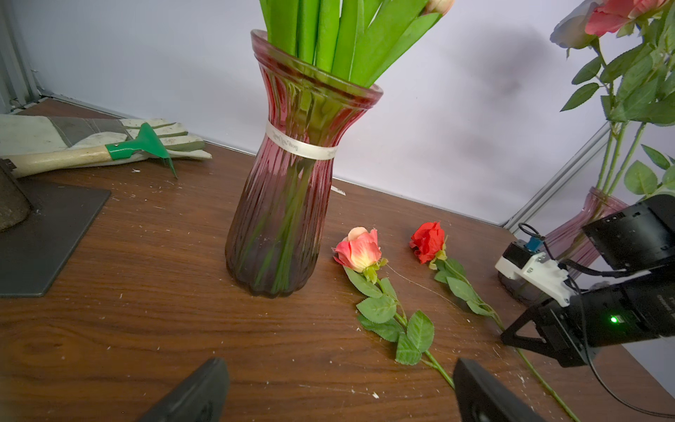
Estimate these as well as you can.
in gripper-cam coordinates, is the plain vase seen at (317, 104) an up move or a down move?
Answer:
Up
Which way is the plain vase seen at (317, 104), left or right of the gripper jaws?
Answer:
Left
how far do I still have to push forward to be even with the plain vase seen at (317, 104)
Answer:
Approx. 11.5 cm
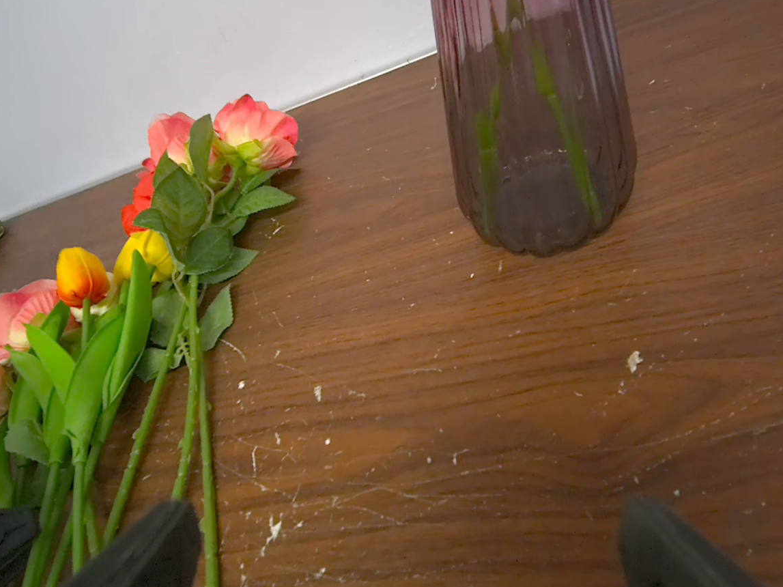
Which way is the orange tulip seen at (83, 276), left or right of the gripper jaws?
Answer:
Left
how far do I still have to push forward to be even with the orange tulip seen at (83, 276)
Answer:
Approx. 24.6 cm
